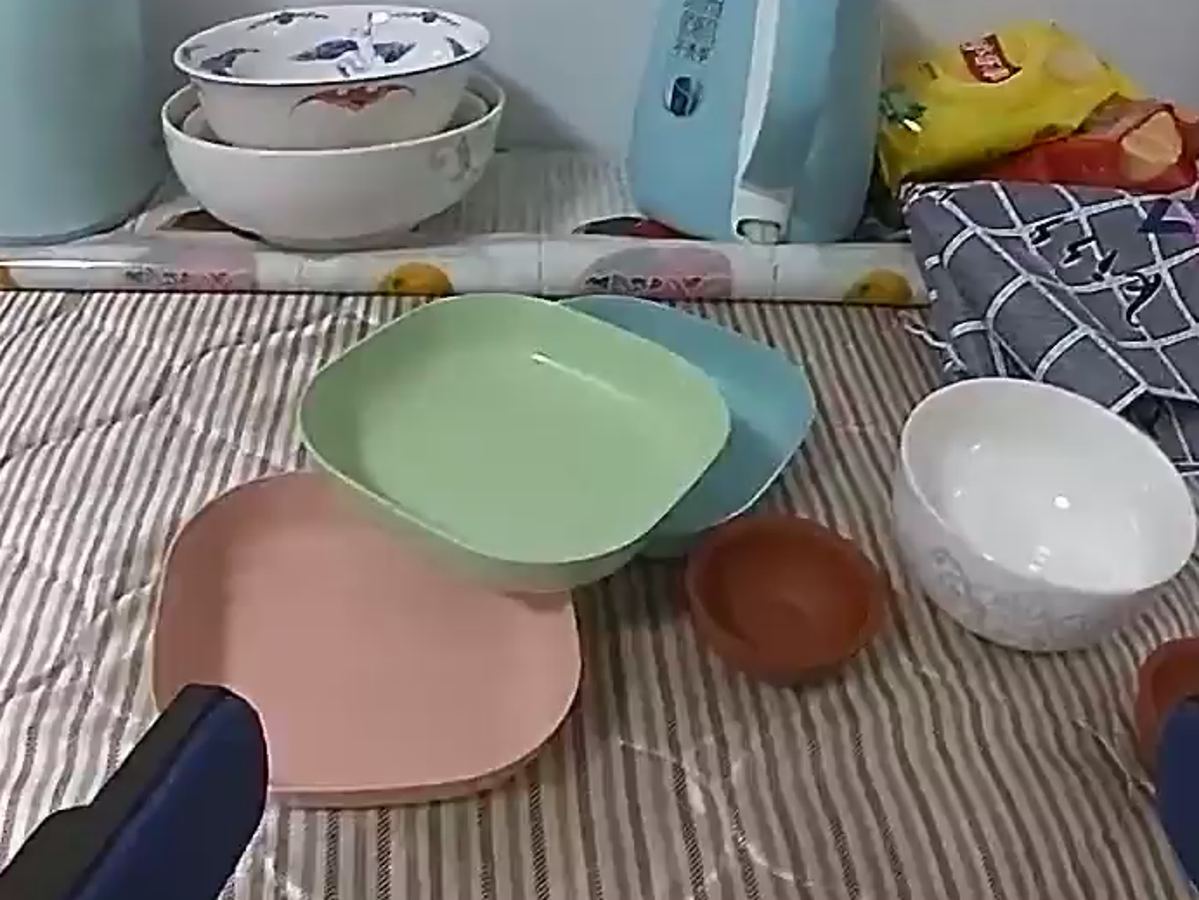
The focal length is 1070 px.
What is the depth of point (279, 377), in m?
0.47
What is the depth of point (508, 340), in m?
0.43
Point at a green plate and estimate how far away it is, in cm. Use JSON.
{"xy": [524, 434], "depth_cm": 40.5}
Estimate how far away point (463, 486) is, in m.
0.38
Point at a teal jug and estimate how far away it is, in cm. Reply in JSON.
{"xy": [52, 97], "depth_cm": 48.6}
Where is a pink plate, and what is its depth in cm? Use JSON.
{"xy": [388, 677], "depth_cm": 34.3}
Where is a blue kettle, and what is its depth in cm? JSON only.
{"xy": [764, 75], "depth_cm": 53.5}
